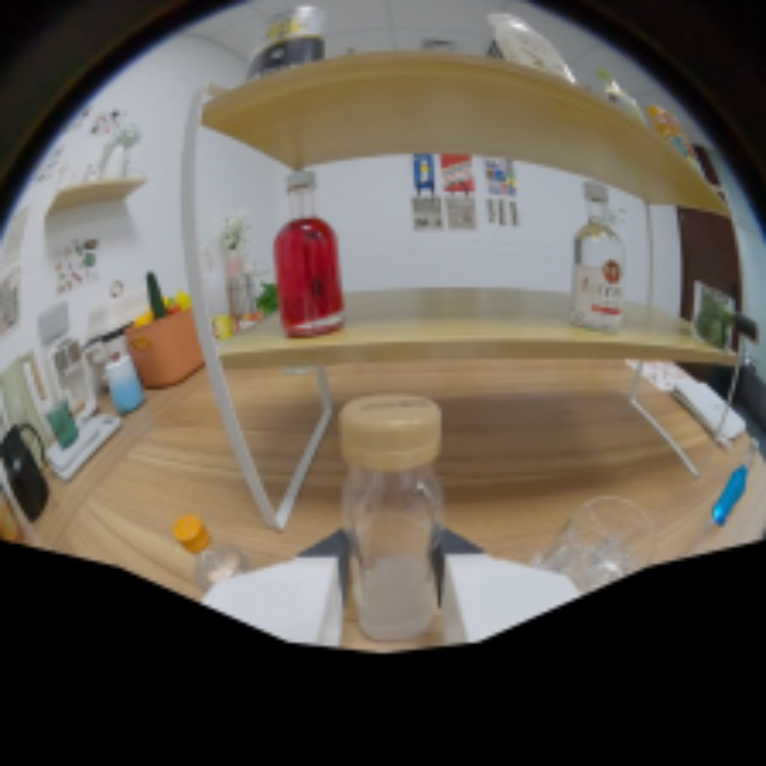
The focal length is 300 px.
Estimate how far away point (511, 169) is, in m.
1.456
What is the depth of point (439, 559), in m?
0.101
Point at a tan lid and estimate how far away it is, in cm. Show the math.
Position in the image: (391, 432)
Opposite edges: (343, 432), (439, 432)
Size in the image = 439 - 343 = 96 px
Physical size ≈ 3.0 cm
Distance = focal length * physical size / size in the image = 300 * 3.0 / 96 = 9.4 cm
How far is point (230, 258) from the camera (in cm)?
116.9
